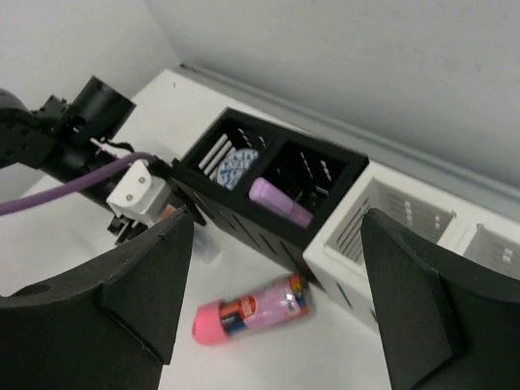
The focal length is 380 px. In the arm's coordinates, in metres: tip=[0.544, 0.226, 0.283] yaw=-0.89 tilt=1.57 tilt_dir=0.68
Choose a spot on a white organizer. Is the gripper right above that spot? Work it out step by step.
White organizer: at (464, 228)
Spot straight below the gripper: (370, 377)
Gap right in the image ≈ 0.097 m
Gap up in the image ≈ 0.066 m
Image right, in the arm's axes = (cos(yaw), sin(yaw)) = (cos(-0.89), sin(-0.89)) = (0.629, -0.777)
Image up, in the arm's axes = (-sin(yaw), cos(yaw)) = (0.777, 0.629)
Move = gap right × image right + gap up × image up = 0.097 × (0.629, -0.777) + 0.066 × (0.777, 0.629) = (0.112, -0.034) m
New position = tip + move = (0.544, 0.226) + (0.112, -0.034) = (0.656, 0.192) m
Distance to move = √(0.112² + (-0.034)²) = 0.117 m
Lined up (within 0.02 m)? 0.117 ≥ 0.02, so no
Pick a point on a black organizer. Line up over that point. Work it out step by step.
Black organizer: at (315, 171)
Spot straight below the gripper: (370, 377)
Gap right in the image ≈ -0.019 m
Gap up in the image ≈ 0.175 m
Image right, in the arm's axes = (cos(yaw), sin(yaw)) = (cos(-0.89), sin(-0.89)) = (0.629, -0.777)
Image up, in the arm's axes = (-sin(yaw), cos(yaw)) = (0.777, 0.629)
Move = gap right × image right + gap up × image up = -0.019 × (0.629, -0.777) + 0.175 × (0.777, 0.629) = (0.124, 0.125) m
New position = tip + move = (0.544, 0.226) + (0.124, 0.125) = (0.668, 0.351) m
Distance to move = √(0.124² + 0.125²) = 0.176 m
Lined up already (within 0.02 m)? 0.176 ≥ 0.02, so no
